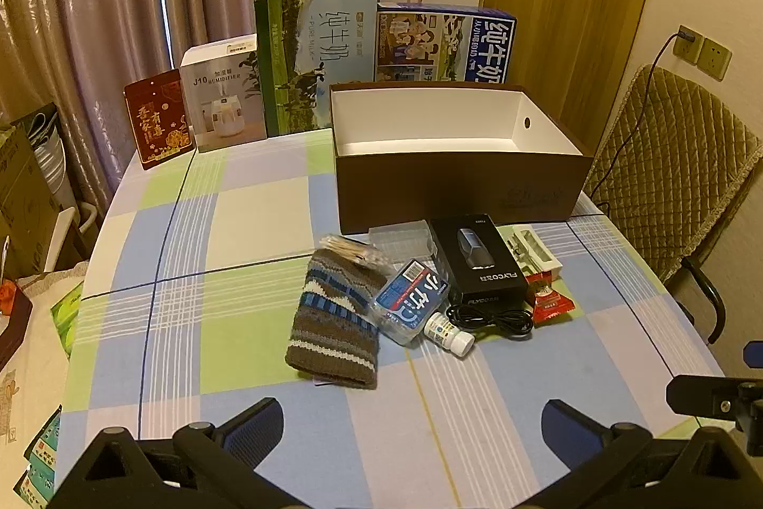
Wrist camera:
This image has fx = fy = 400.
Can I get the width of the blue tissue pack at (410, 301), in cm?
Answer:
I'd say 6 centimetres.
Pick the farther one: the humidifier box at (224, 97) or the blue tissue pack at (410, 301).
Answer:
The humidifier box, it's more distant.
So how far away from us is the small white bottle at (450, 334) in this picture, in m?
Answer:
It's roughly 0.39 metres from the lens.
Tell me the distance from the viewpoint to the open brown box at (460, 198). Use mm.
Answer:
Close to 492 millimetres.
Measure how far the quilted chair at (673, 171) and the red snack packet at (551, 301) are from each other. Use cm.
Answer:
It comes to 69 centimetres.
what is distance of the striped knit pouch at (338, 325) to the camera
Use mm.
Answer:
The striped knit pouch at (338, 325) sits about 370 millimetres away.
